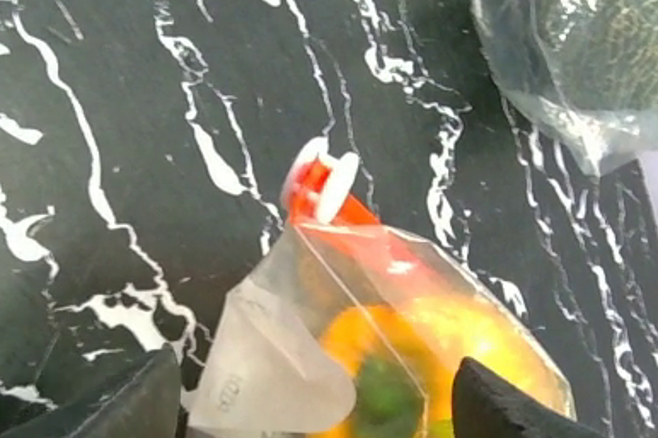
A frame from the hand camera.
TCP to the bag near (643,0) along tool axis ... 21 cm
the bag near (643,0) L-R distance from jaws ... 14 cm right
